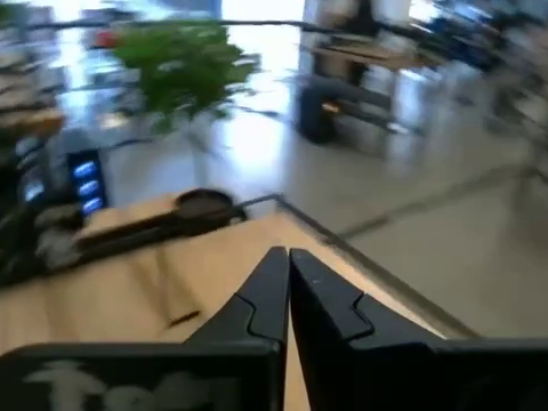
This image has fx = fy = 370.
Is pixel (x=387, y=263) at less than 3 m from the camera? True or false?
true

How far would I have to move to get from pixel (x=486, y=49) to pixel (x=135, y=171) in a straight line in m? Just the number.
3.48

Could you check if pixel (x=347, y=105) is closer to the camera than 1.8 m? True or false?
false

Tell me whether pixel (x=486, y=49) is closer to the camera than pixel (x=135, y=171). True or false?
false

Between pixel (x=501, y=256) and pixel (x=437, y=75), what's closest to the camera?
pixel (x=501, y=256)

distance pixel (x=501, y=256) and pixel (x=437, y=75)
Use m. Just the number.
2.36

